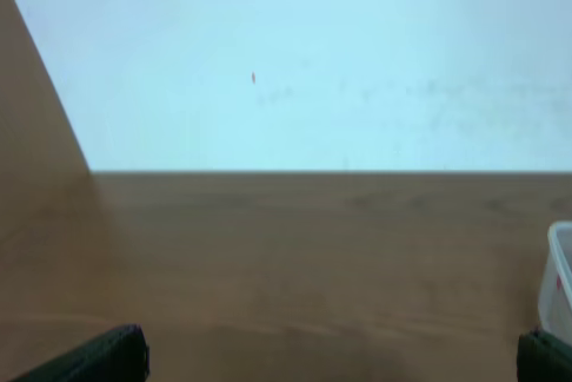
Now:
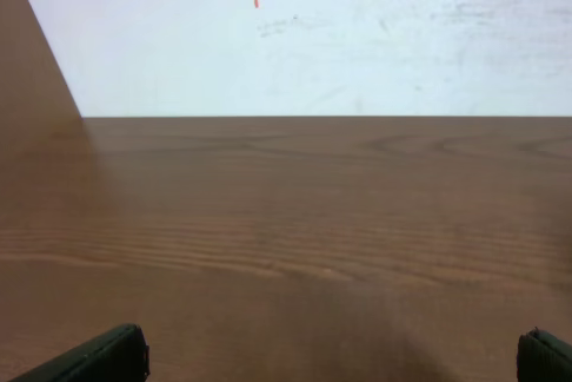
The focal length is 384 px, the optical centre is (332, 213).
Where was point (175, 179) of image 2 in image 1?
[182, 237]
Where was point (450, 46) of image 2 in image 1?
[424, 114]
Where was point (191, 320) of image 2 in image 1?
[204, 375]
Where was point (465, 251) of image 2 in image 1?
[437, 307]
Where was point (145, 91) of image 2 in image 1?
[150, 149]
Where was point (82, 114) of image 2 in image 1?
[91, 169]
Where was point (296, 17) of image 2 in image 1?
[288, 89]
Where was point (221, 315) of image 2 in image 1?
[230, 370]
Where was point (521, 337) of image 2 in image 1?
on the gripper
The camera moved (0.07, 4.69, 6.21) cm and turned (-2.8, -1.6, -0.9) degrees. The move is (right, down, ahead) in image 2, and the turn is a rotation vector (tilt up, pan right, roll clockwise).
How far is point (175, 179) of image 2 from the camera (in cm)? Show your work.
Match in image 1: (182, 237)
Lens distortion: small
With the camera's turn undone = (182, 237) rotated by (2.8, 1.6, 0.9) degrees = (194, 216)
Parallax in y = 216 - 179 = 37 px
Pixels from centre = 216 - 213 = 3 px
Depth = (focal length * move down - pixels from centre * move ahead) / parallax = (384 * 4.69 - 3 * 6.21) / 37 = (1800.96 - 18.63) / 37 = 1782.33 / 37 = 48.2 cm
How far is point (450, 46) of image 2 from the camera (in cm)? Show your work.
Match in image 1: (424, 114)
Lens distortion: small
With the camera's turn undone = (424, 114) rotated by (2.8, 1.6, 0.9) degrees = (439, 94)
Parallax in y = 94 - 46 = 48 px
Pixels from centre = 94 - 213 = -119 px
Depth = (focal length * move down - pixels from centre * move ahead) / parallax = (384 * 4.69 - (-119) * 6.21) / 48 = (1800.96 - (-738.99)) / 48 = 2539.95 / 48 = 52.9 cm
